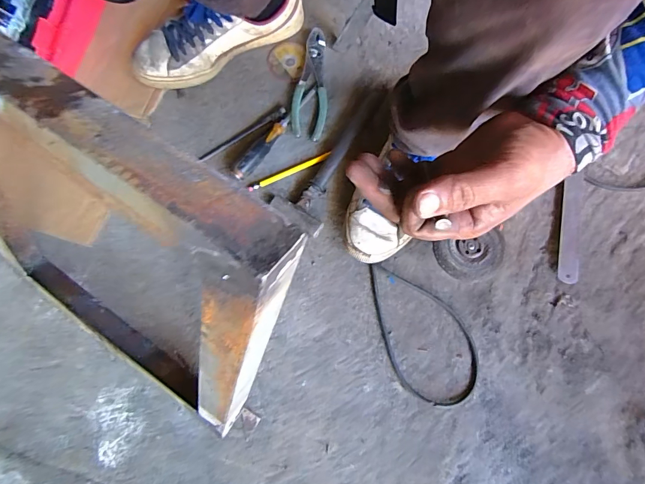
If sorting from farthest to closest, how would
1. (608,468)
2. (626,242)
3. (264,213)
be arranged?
1. (626,242)
2. (608,468)
3. (264,213)

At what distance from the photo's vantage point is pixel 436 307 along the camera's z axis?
20.74 inches

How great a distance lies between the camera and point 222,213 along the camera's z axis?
0.637ft

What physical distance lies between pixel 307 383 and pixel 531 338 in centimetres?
31.5

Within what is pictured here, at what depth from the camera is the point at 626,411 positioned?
1.581ft

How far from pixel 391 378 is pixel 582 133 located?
38.3 centimetres

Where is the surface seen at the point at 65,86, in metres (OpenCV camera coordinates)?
(-0.146, -0.089, 0.219)

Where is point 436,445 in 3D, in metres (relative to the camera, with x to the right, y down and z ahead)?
(0.149, 0.265, 0.488)

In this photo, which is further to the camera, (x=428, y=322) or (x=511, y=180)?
(x=428, y=322)

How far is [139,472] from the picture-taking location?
50.5 cm

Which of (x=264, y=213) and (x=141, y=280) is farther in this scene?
(x=141, y=280)

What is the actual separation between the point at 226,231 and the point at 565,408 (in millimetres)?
525

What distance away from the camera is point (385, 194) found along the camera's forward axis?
27.4cm

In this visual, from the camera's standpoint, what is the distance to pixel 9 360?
54.6 centimetres

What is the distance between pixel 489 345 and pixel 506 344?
0.023m

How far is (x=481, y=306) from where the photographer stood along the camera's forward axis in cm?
52.5

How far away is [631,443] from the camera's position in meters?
0.475

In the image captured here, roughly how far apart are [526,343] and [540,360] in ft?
0.091

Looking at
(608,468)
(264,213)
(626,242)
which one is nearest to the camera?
(264,213)

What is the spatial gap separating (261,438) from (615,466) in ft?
1.499

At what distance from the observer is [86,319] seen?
51.6 centimetres

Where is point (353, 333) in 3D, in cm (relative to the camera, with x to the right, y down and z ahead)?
(4.4, 12.7, 52.5)

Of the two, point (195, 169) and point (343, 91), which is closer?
point (195, 169)
